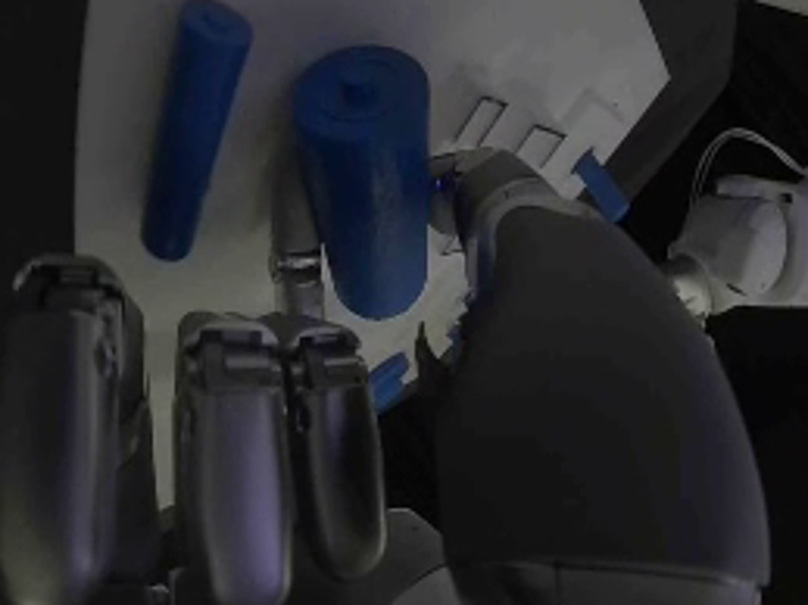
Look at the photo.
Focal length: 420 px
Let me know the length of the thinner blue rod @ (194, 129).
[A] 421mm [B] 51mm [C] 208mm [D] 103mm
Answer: B
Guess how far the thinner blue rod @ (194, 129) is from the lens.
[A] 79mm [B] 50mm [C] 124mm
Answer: A
